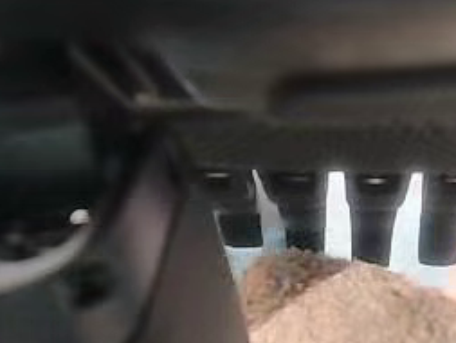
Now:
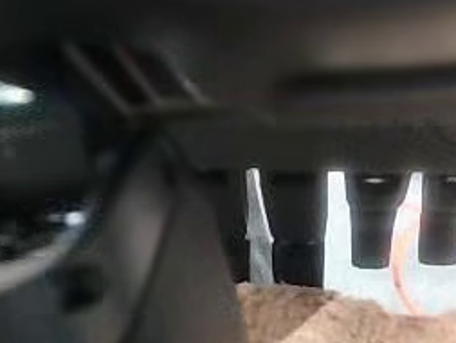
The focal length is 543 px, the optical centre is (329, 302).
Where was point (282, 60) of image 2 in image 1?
on the gripper
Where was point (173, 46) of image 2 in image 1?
on the gripper
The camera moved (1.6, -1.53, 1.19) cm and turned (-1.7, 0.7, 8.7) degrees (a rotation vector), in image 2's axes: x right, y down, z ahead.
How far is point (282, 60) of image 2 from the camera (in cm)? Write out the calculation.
Same point in image 1: it moves with the camera, so can't triangulate
Depth ≈ 4.9 cm
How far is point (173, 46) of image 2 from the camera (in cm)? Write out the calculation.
Same point in image 1: it moves with the camera, so can't triangulate
Depth ≈ 4.8 cm
